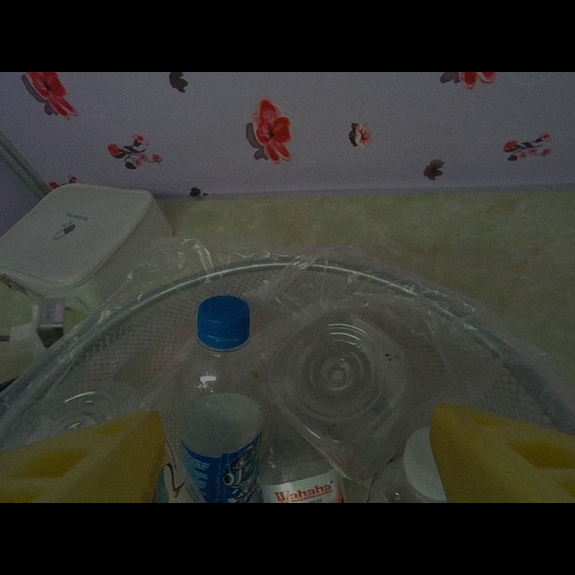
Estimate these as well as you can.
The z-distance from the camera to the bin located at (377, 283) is 175 mm.
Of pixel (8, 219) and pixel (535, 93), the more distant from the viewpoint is pixel (8, 219).
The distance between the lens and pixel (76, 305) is 567 mm.
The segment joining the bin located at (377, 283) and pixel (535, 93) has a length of 518 mm.
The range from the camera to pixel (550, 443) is 69 mm.
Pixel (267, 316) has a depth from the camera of 210 mm.
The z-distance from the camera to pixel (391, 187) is 654 mm.
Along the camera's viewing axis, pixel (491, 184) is 608 mm out.
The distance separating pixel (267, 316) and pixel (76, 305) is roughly 490 mm.
